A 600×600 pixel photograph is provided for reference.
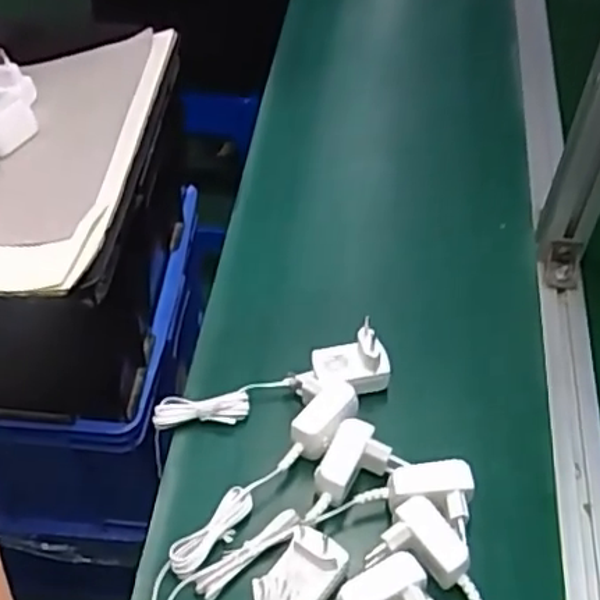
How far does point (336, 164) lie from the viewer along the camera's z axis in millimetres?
967

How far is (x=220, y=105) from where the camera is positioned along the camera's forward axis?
1.56 meters

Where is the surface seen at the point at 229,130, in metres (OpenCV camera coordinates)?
(-0.142, -0.339, 1.575)

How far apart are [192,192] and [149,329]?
27.4 centimetres

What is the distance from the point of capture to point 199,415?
0.61 meters

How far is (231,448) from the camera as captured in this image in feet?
2.03

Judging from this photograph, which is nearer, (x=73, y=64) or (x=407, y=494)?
(x=407, y=494)

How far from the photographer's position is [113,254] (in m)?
0.71

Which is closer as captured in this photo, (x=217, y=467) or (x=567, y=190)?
(x=217, y=467)

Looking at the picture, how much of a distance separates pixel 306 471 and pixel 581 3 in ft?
3.27

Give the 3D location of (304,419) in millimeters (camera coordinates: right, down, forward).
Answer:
(3, 91, 586)

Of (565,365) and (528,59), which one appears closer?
(565,365)

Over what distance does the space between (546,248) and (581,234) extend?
34 mm

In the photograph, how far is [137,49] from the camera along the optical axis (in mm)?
941

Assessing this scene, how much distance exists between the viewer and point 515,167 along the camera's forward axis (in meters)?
0.82

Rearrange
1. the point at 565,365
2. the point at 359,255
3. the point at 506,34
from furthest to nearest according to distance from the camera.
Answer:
the point at 506,34
the point at 359,255
the point at 565,365

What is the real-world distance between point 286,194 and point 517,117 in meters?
0.29

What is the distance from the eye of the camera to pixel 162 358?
0.96 meters

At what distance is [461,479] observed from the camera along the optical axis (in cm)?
54.3

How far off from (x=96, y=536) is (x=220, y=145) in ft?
4.65

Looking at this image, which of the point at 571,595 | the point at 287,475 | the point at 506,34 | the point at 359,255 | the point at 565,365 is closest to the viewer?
the point at 571,595

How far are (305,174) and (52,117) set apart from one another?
30.4 centimetres

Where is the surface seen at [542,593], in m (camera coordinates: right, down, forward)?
(0.174, 0.210, 0.540)
